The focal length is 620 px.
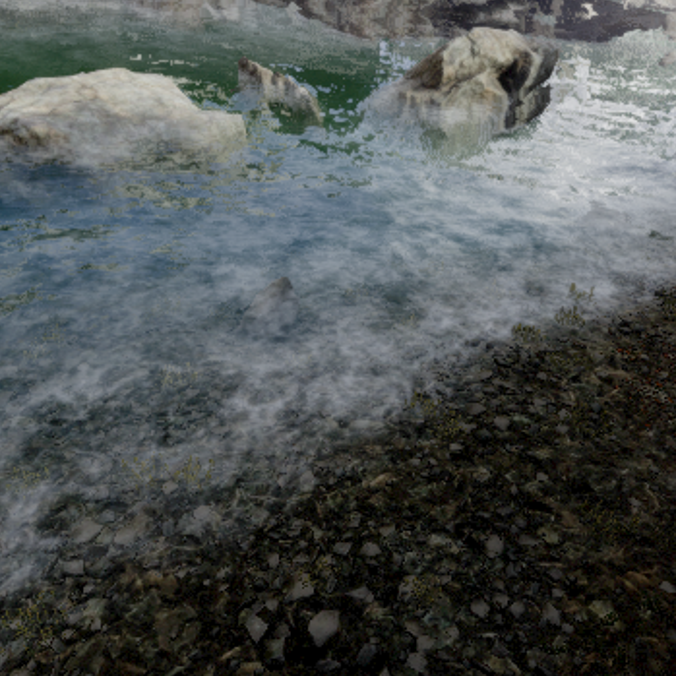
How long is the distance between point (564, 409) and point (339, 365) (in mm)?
2892

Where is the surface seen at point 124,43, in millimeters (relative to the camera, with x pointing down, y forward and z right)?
(-10930, 22082, -7859)

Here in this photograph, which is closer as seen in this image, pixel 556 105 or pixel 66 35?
pixel 66 35

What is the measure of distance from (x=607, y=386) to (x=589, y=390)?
0.86 ft

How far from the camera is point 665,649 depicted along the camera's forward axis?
473cm

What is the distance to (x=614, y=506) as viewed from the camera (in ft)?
19.6

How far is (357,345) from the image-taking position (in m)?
8.85

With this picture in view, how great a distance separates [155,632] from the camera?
5.19 m

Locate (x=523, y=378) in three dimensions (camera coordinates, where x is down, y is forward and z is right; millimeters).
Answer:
(483, 7971, 2401)

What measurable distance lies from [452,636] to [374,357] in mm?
4078

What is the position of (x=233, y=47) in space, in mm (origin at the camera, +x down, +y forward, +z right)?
(-11972, 24281, -4287)

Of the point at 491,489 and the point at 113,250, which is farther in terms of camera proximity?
the point at 113,250

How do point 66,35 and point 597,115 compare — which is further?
point 597,115

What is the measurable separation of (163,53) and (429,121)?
10.9 m

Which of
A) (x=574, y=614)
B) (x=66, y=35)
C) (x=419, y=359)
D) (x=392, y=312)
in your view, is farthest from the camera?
(x=66, y=35)

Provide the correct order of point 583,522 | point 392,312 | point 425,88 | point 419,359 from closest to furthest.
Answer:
point 583,522 → point 419,359 → point 392,312 → point 425,88

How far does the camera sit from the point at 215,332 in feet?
30.4

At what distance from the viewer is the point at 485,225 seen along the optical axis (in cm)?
1368

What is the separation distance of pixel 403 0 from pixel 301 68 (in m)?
15.7

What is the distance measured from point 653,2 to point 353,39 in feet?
204

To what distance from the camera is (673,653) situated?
15.4 feet

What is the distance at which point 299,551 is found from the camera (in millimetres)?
5769

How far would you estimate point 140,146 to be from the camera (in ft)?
44.0
